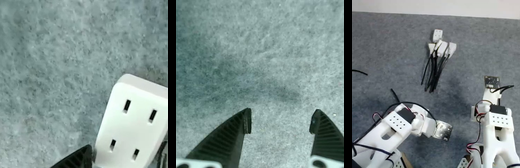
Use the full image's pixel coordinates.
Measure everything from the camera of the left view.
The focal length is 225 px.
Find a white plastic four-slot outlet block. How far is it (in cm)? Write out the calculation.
Position in the image: (135, 129)
Endpoints: (102, 119), (162, 141)
Apparent size = sqrt((162 - 102)**2 + (141 - 119)**2) = 64 px
True size ~ 3.0 cm
Depth = focal length * true size / apparent size = 225 * 3.0 / 64 = 10.5 cm
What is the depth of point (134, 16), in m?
0.105
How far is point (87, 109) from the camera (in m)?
0.127
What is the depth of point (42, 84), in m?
0.129
